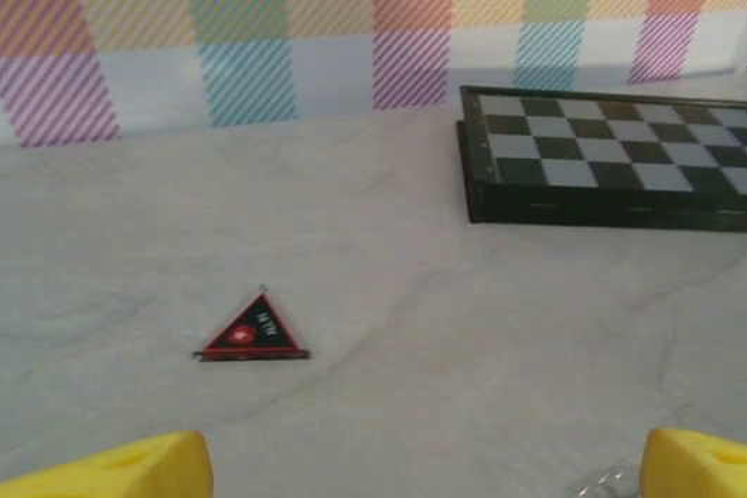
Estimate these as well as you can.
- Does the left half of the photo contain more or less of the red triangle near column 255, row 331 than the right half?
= more
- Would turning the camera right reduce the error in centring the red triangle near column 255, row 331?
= no
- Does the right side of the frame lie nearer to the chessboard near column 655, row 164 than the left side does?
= yes
